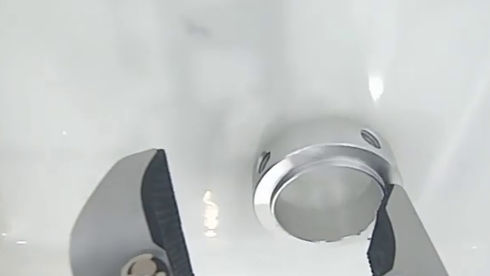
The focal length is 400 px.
Query: i need the depth for the flange
Result: ~13.0 centimetres
Query: I'm about to grab the flange. How wide is it?
Result: ~4.6 centimetres
